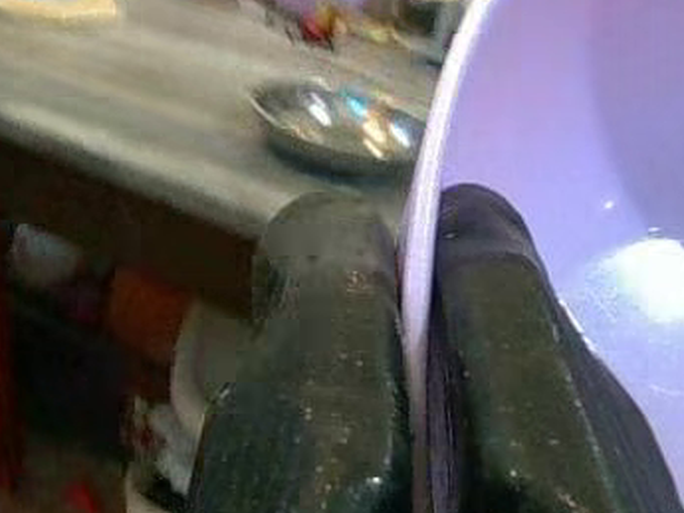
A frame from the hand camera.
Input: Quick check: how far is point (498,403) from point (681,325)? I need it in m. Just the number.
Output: 0.082
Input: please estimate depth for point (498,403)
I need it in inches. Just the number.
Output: 2.5
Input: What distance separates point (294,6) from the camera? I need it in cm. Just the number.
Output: 90.5
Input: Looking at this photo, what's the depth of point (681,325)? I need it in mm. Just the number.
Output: 132
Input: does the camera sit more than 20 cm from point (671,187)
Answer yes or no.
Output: no
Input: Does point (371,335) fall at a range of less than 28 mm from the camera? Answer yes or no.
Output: no
